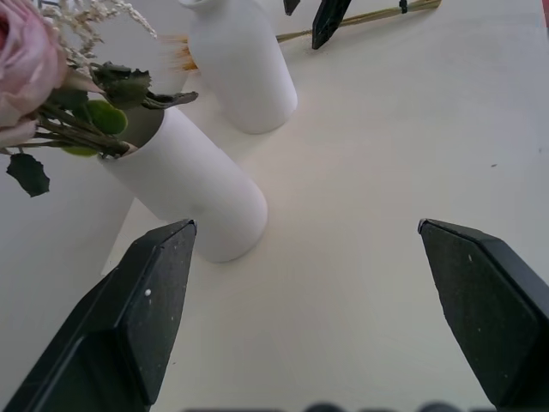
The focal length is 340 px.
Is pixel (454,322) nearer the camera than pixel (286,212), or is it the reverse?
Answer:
pixel (454,322)
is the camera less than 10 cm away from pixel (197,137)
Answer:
No.
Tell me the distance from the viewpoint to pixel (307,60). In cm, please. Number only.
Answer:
39.4
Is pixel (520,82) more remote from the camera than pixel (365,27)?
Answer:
No.
